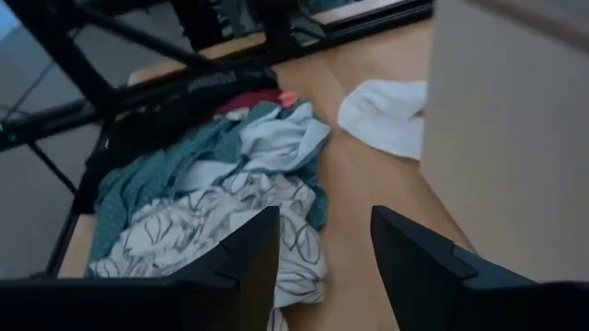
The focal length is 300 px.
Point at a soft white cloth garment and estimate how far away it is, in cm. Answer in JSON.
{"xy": [381, 107], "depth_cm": 40.7}
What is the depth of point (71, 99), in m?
0.635
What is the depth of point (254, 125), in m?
0.356
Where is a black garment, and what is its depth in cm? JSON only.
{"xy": [152, 129], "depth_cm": 39.2}
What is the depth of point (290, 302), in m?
0.228
